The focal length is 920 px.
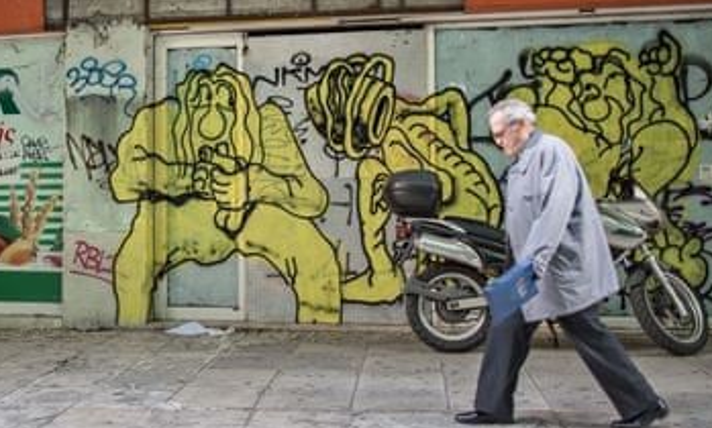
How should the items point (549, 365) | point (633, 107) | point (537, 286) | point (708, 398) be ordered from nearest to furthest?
point (537, 286)
point (708, 398)
point (549, 365)
point (633, 107)

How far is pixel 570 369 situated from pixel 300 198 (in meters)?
3.05

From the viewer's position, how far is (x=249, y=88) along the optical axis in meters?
8.96

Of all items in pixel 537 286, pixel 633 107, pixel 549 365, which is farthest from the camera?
pixel 633 107

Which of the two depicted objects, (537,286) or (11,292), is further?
(11,292)

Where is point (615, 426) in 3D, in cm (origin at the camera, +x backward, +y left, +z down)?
(-533, -144, 119)

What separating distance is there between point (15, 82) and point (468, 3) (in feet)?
15.0

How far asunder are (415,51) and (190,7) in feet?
7.32

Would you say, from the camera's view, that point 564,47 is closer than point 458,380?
No

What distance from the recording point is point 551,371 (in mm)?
7063

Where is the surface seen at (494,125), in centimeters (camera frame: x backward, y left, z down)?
(-540, -79, -51)

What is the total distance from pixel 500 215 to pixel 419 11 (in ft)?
6.79

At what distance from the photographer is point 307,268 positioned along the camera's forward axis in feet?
29.0

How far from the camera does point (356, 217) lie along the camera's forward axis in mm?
8806

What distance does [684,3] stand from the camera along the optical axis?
8.63 m

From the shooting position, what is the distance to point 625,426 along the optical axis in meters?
5.30

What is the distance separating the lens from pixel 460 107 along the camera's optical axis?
8829 millimetres

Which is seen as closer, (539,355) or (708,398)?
(708,398)

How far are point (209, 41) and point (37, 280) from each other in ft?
9.72

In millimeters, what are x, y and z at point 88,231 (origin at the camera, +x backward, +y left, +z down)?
(-8841, 2636, 172)

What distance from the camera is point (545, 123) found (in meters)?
8.78

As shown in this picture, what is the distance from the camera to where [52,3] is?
895cm

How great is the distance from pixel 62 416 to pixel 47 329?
3.51 m
